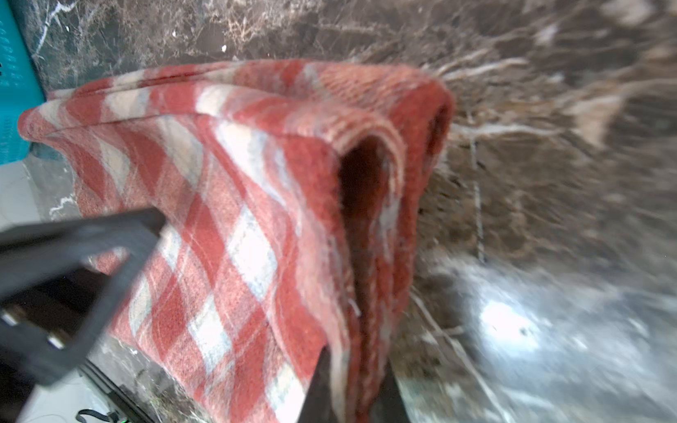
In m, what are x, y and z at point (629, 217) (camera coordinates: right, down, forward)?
(0.095, 0.002, 0.084)

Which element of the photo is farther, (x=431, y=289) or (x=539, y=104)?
(x=431, y=289)

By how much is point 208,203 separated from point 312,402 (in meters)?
0.149

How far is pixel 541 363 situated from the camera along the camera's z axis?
110 millimetres

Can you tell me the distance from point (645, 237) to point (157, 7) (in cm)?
29.2

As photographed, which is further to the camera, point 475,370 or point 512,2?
point 475,370

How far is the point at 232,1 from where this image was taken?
6.24 inches

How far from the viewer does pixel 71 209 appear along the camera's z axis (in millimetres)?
420

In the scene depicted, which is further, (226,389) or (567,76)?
(226,389)

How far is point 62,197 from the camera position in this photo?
0.429 meters

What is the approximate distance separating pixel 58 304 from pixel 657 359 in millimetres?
263

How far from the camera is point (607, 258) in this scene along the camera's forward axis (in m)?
0.090

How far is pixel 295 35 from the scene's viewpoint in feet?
0.458

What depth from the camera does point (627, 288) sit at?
89 millimetres

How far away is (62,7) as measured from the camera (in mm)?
285

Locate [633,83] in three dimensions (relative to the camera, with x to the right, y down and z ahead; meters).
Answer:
(0.089, -0.036, 0.077)

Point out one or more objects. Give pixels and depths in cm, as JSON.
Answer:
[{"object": "plaid skirt", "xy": [232, 221], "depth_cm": 17.4}]

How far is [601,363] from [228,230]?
0.190 meters
